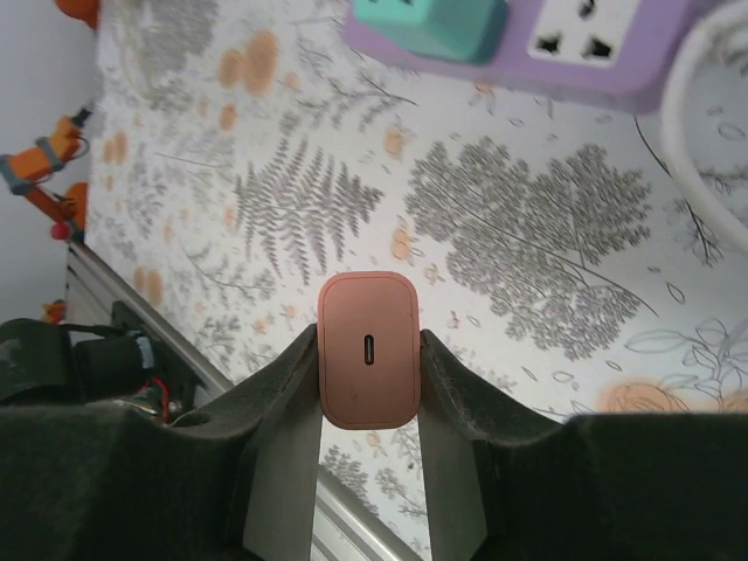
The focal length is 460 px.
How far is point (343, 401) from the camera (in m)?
0.124
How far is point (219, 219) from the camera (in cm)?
39.2
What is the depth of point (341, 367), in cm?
12.4
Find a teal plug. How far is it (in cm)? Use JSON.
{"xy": [452, 29], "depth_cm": 16.2}
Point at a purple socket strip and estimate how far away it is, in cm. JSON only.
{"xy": [627, 87], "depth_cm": 15.4}
